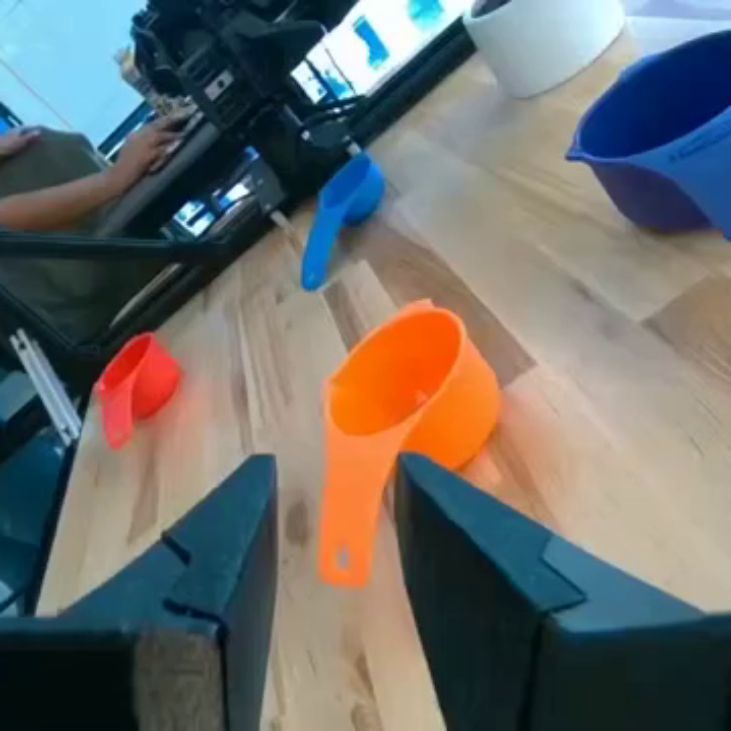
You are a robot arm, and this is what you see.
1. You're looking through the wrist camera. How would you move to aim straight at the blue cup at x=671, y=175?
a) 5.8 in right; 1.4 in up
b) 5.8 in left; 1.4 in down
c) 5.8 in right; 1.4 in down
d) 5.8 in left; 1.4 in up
a) 5.8 in right; 1.4 in up
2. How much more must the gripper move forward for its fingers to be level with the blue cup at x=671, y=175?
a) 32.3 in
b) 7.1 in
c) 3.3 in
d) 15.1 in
b) 7.1 in
